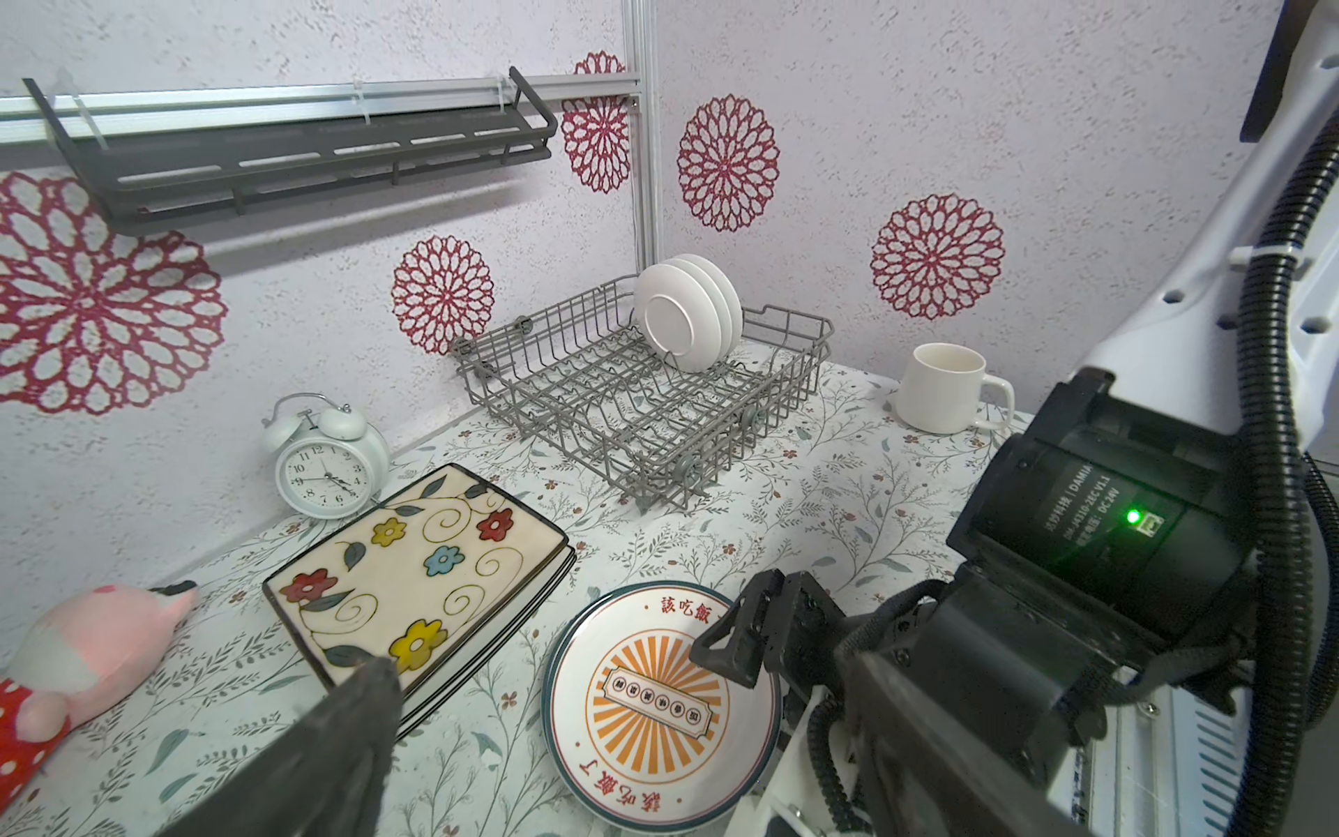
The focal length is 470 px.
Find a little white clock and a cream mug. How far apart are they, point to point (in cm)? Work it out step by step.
Little white clock: at (332, 466), depth ~ 54.8 cm
Cream mug: at (946, 376), depth ~ 59.3 cm
Difference across the image ~ 75.7 cm
Depth difference = 59.3 - 54.8 = 4.5 cm
Straight-line distance = sqrt(difference across the image**2 + depth difference**2) = sqrt(75.7**2 + 4.5**2) = 75.8 cm
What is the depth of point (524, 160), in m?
0.655
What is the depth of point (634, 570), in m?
0.486
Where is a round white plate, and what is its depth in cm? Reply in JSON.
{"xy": [676, 312], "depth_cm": 77.5}
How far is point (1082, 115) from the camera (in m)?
0.549
